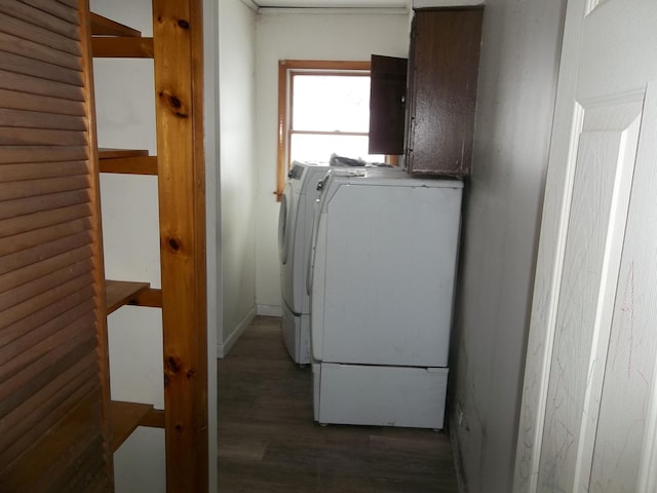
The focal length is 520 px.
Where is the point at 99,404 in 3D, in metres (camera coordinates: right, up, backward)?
(-0.53, -0.36, -1.20)

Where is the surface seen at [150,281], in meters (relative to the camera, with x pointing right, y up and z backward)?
(-0.58, -0.11, -1.69)

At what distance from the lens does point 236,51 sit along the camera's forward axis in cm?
367

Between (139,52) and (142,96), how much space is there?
0.13 m

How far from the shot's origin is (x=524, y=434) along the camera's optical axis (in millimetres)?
1041

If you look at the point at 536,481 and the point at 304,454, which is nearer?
the point at 536,481

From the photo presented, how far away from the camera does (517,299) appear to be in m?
1.54

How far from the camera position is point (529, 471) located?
1.00 m

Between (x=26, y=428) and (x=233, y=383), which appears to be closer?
(x=26, y=428)

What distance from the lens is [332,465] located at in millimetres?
2453

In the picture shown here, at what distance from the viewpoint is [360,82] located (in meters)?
4.23

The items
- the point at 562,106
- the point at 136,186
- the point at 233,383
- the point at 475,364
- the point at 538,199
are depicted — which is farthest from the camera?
the point at 233,383

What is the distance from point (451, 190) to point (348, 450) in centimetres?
137

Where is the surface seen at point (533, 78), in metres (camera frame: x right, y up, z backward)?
(0.59, 0.48, -1.50)

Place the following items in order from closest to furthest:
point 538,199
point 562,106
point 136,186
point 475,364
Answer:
point 562,106 < point 538,199 < point 136,186 < point 475,364

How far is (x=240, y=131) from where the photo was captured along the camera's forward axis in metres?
3.83

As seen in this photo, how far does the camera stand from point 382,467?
2.45m

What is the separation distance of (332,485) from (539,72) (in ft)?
6.10

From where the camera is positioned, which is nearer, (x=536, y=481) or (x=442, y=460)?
(x=536, y=481)

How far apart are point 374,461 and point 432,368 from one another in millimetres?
544

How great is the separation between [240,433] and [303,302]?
3.30ft

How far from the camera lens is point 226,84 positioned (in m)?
3.46

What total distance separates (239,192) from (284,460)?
2064mm
